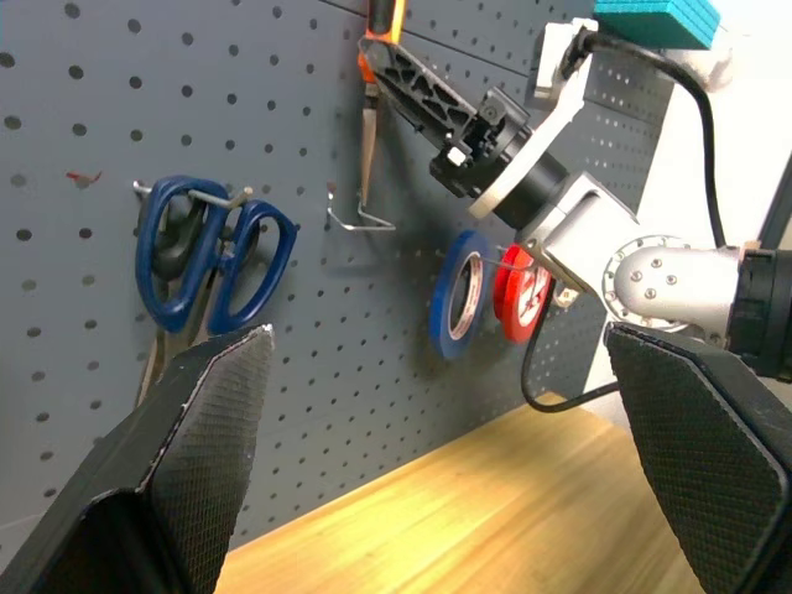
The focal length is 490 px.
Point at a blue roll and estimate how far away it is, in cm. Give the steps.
Location: (449, 339)
Edges: (444, 358), (475, 232)
Size in pixels = sqrt((475 - 444)**2 + (358 - 232)**2) = 130 px
Real size ~ 11.0 cm
Distance = focal length * real size / size in pixels = 490 * 11.0 / 130 = 41.5 cm
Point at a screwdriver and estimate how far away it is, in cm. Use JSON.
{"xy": [384, 27], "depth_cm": 27.2}
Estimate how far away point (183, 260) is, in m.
0.245
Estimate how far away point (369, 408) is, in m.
0.430
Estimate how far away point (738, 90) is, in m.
0.586
